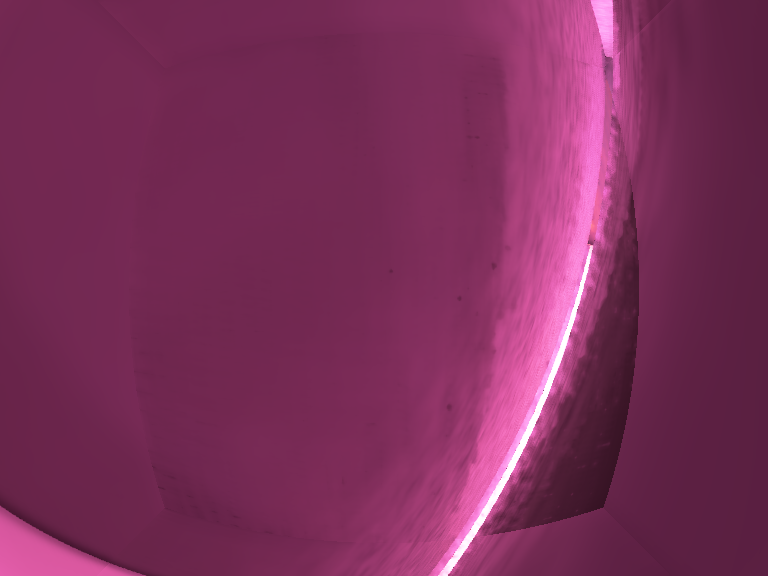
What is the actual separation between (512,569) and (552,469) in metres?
0.07

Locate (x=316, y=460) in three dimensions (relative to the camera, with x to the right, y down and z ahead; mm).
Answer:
(-32, 82, 138)

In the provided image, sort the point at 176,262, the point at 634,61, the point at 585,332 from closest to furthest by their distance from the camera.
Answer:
the point at 176,262
the point at 634,61
the point at 585,332

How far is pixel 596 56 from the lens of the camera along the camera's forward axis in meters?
1.08

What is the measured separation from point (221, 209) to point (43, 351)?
5.7cm

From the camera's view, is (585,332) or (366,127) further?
(585,332)

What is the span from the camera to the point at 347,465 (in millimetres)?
164

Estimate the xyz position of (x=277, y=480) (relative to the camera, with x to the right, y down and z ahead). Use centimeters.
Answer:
(-4.6, 8.3, 11.8)

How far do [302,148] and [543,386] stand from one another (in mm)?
2906

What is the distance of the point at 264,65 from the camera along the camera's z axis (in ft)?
0.22

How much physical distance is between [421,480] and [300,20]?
37.4 centimetres

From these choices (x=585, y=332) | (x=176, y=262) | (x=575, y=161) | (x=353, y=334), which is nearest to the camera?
(x=176, y=262)

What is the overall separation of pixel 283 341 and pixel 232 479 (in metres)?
0.06

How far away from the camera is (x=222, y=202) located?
7.3 centimetres

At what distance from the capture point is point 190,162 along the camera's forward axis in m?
0.06

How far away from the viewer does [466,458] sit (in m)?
0.50

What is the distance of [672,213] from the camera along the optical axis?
0.200 feet

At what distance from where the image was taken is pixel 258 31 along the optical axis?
0.202 feet

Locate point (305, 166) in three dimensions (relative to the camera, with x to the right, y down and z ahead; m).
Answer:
(-0.023, -0.036, 0.091)

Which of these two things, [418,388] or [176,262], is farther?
[418,388]

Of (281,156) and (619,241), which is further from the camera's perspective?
(619,241)

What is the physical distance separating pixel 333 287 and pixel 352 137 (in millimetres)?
53

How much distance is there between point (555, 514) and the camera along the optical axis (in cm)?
7.6
